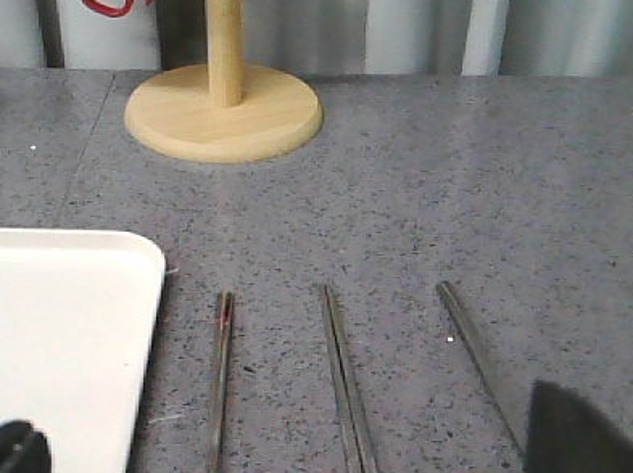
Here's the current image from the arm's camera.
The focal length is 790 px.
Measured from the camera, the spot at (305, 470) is 33.8 cm away.
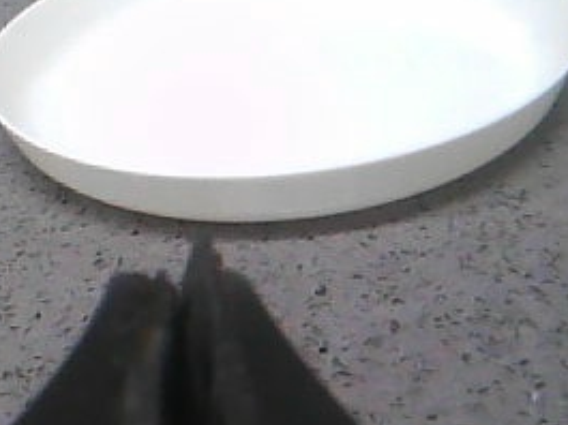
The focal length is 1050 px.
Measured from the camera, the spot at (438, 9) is 37.1 cm away.
